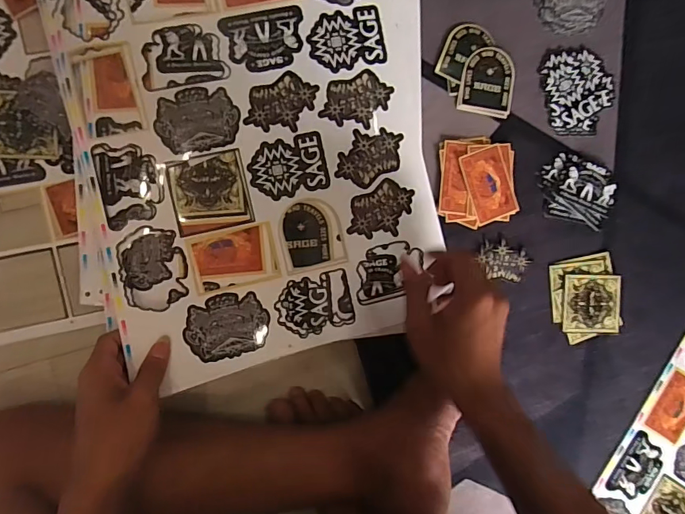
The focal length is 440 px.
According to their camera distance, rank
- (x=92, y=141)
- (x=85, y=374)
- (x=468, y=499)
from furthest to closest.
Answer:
(x=468, y=499)
(x=92, y=141)
(x=85, y=374)

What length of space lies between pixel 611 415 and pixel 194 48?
615 mm

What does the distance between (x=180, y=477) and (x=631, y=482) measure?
1.698 ft

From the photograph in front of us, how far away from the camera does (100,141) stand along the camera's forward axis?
393 millimetres

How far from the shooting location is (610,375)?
0.535m

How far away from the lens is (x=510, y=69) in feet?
1.639

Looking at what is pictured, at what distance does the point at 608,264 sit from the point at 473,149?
0.209 meters

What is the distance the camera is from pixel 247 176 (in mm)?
421

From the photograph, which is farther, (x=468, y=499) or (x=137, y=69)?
(x=468, y=499)

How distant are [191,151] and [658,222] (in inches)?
21.58

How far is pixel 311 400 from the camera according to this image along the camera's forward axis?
468 millimetres

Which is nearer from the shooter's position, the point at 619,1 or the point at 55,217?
the point at 55,217

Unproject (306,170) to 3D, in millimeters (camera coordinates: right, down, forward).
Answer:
(-37, -86, 431)

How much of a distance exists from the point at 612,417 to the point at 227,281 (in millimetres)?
477

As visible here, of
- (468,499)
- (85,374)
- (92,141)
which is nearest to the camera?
(85,374)

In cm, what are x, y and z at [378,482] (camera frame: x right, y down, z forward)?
(3.2, 20.5, 40.0)

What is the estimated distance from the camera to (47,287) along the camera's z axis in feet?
1.373

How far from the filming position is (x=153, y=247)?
40.5cm

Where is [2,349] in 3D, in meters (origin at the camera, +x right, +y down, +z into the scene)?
(-0.341, 0.092, 0.413)

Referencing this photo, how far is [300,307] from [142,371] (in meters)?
0.156

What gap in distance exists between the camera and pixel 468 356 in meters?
0.354

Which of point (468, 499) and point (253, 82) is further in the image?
point (468, 499)

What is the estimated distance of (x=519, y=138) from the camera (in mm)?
507
